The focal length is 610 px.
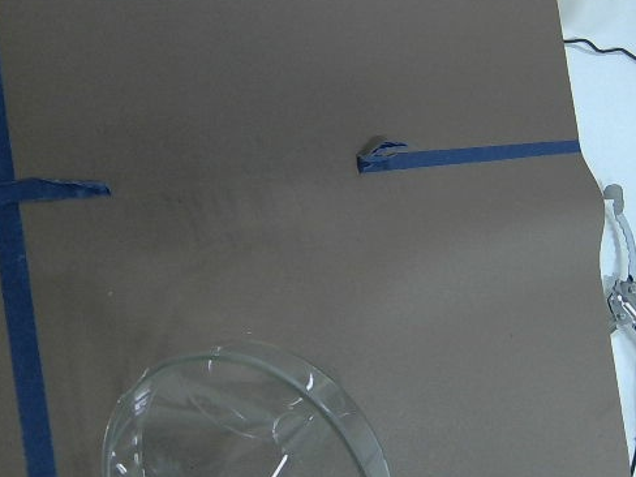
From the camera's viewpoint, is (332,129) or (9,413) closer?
(9,413)

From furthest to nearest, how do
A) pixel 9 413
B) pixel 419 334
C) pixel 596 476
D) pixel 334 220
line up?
pixel 596 476
pixel 419 334
pixel 334 220
pixel 9 413

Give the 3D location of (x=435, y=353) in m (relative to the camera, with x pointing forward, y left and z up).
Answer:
(0.357, -0.069, -0.067)

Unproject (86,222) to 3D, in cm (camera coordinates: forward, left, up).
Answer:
(24.8, 9.4, 0.7)

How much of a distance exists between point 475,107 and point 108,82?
0.237m

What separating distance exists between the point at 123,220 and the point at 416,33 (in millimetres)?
216

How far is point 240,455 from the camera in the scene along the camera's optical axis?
28.0cm

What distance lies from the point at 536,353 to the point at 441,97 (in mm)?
184

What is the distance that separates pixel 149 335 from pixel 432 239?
0.178 m

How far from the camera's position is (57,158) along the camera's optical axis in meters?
0.244

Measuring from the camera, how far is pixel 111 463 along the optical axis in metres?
0.247

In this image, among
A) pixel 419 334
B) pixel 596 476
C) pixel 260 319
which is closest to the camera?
pixel 260 319

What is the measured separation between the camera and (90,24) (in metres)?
0.255

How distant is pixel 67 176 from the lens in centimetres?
24.5

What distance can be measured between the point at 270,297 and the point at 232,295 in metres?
0.020

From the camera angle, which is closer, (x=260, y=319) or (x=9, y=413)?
(x=9, y=413)

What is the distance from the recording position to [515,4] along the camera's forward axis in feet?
1.403

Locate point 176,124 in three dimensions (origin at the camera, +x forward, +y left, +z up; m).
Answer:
(0.274, 0.064, 0.052)

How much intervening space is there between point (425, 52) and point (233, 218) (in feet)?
0.565

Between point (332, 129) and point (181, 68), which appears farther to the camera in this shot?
point (332, 129)

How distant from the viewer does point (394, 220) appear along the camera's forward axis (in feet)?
1.136

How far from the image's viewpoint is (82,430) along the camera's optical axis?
9.52 inches

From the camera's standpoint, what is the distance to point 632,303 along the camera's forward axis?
669mm
